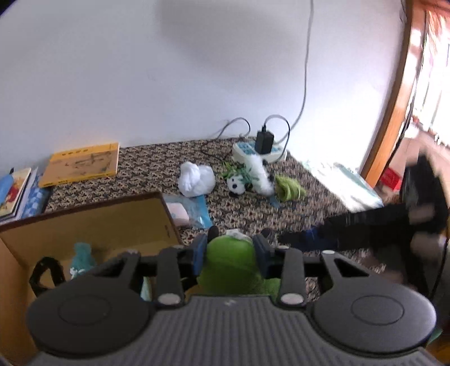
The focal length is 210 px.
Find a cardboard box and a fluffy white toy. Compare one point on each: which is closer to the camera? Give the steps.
Cardboard box: at (138, 223), depth ≈ 31.5 cm
Fluffy white toy: at (196, 181), depth ≈ 44.7 cm
Comparison: 31.5 < 44.7
Closer: cardboard box
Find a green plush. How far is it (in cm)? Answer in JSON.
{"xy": [230, 271], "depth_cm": 11.5}
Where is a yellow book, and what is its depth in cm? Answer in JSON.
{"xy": [91, 162], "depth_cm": 51.3}
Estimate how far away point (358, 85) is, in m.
0.904
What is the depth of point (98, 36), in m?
0.393
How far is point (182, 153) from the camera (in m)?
0.648
